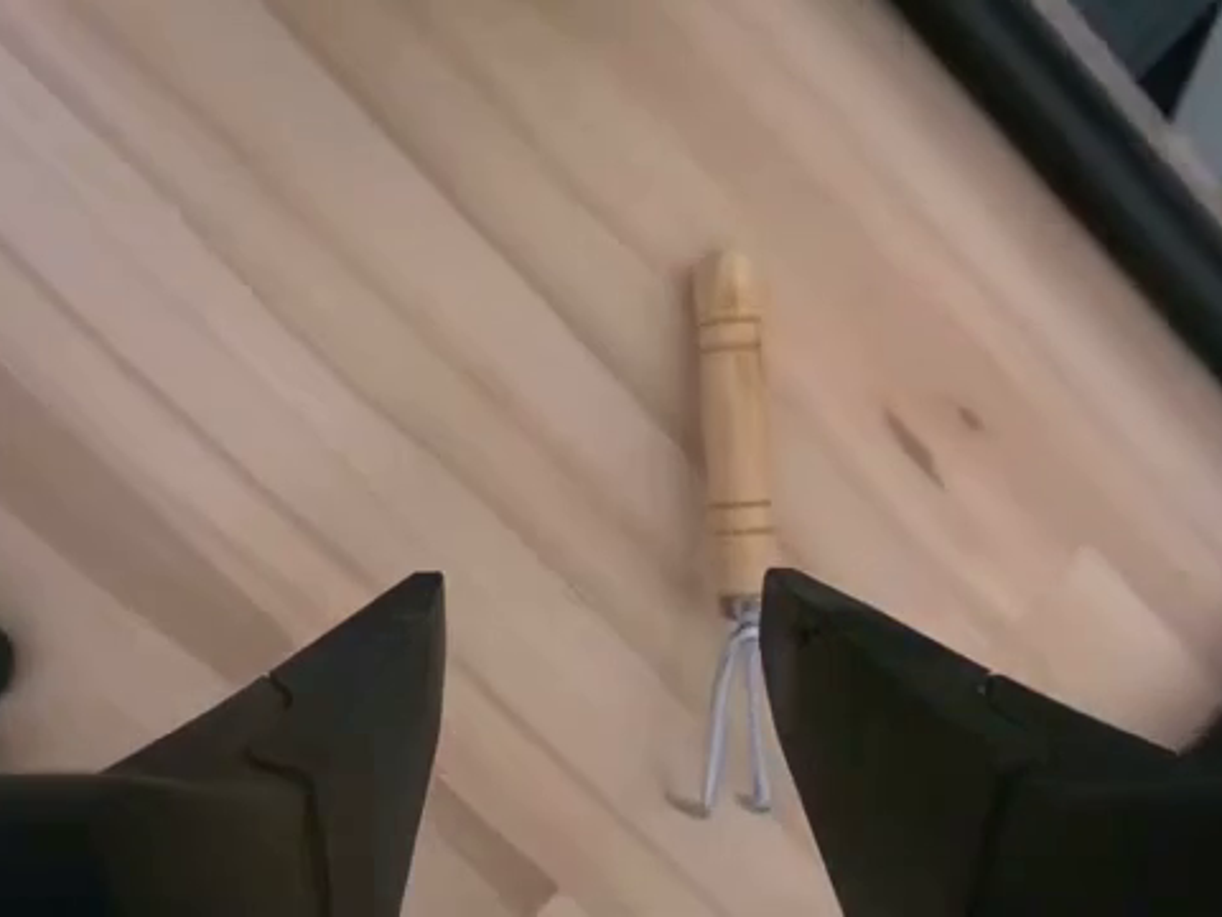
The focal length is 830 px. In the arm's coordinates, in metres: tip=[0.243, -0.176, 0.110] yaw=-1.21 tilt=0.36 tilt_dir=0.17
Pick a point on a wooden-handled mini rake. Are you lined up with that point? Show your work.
Wooden-handled mini rake: at (726, 571)
Going straight down, the gripper lands at: (535, 525)
Gap right in the image ≈ 0.051 m
Gap up in the image ≈ -0.011 m
Image right, in the arm's axes = (cos(yaw), sin(yaw)) = (cos(-1.21), sin(-1.21)) = (0.353, -0.936)
Image up, in the arm's axes = (-sin(yaw), cos(yaw)) = (0.936, 0.353)
Move = gap right · image right + gap up · image up = 0.051 · (0.353, -0.936) + (-0.011) · (0.936, 0.353) = (0.008, -0.052) m
Target = tip + move = (0.243, -0.176) + (0.008, -0.052) = (0.251, -0.228) m
Distance to move = √(0.008² + (-0.052)²) = 0.053 m
Lined up (within 0.02 m)? 0.053 ≥ 0.02, so no
